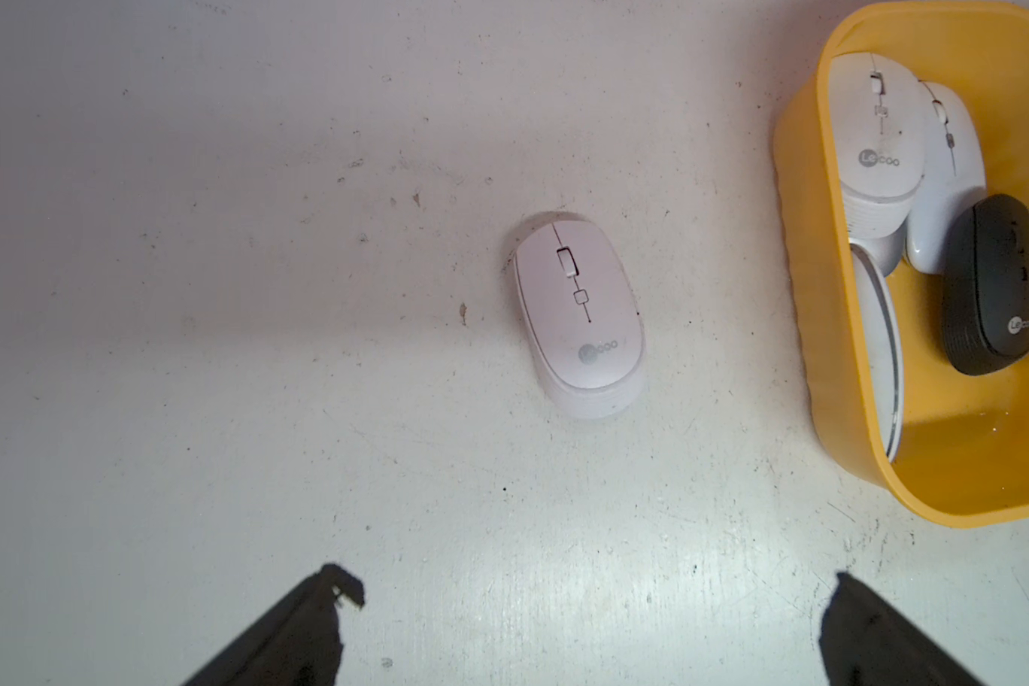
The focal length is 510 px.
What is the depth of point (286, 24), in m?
0.270
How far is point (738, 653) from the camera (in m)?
0.277
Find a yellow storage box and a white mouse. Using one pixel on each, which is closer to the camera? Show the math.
Yellow storage box: pixel (1021, 440), depth ≈ 30.0 cm
White mouse: pixel (575, 293), depth ≈ 25.5 cm
Comparison: 25.5 < 30.0
Answer: white mouse
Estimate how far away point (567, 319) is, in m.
0.252
